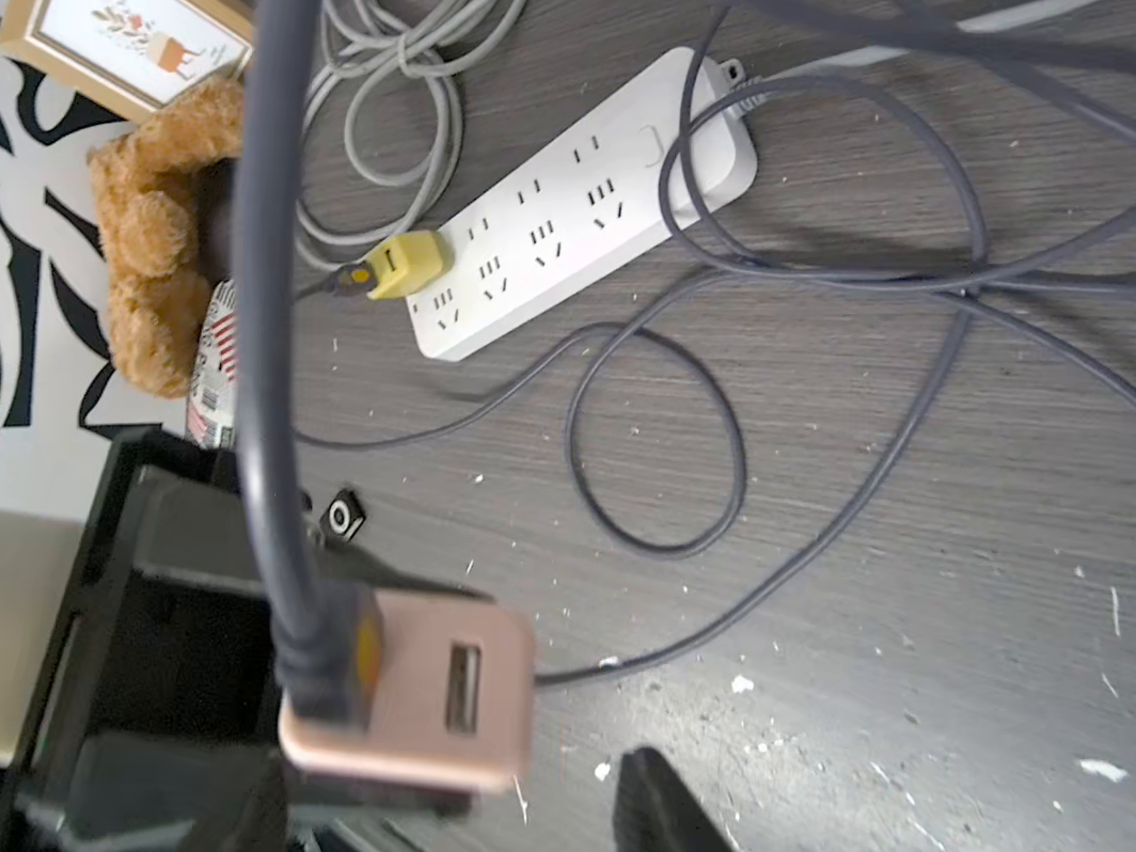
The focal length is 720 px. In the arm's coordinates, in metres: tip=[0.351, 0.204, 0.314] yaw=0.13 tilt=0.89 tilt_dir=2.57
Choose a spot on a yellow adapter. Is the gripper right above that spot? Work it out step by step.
Yellow adapter: pixel (406, 261)
Spot straight below the gripper: (525, 750)
Offset right in the image ≈ -0.244 m
Offset up in the image ≈ 0.132 m
Image right, in the arm's axes = (cos(yaw), sin(yaw)) = (cos(0.13), sin(0.13)) = (0.992, 0.130)
Image up, in the arm's axes = (-sin(yaw), cos(yaw)) = (-0.130, 0.992)
Move = offset right * image right + offset up * image up = -0.244 * (0.992, 0.130) + 0.132 * (-0.130, 0.992) = (-0.259, 0.099) m
Target = tip + move = (0.351, 0.204) + (-0.259, 0.099) = (0.092, 0.303) m
Distance to move = sqrt((-0.259)^2 + 0.099^2) = 0.277 m
Lined up (within 0.02 m)? 0.277 >= 0.02, so no
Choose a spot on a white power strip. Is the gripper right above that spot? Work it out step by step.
White power strip: pixel (582, 213)
Spot straight below the gripper: (525, 750)
Offset right in the image ≈ -0.155 m (measured in the arm's xy plane; from this camera angle, the point appears right of the landing spot)
Offset up in the image ≈ 0.151 m
Image right, in the arm's axes = (cos(yaw), sin(yaw)) = (cos(0.13), sin(0.13)) = (0.992, 0.130)
Image up, in the arm's axes = (-sin(yaw), cos(yaw)) = (-0.130, 0.992)
Move = offset right * image right + offset up * image up = -0.155 * (0.992, 0.130) + 0.151 * (-0.130, 0.992) = (-0.173, 0.130) m
Target = tip + move = (0.351, 0.204) + (-0.173, 0.130) = (0.178, 0.334) m
Distance to move = sqrt((-0.173)^2 + 0.130^2) = 0.216 m
Lined up (within 0.02 m)? 0.216 >= 0.02, so no
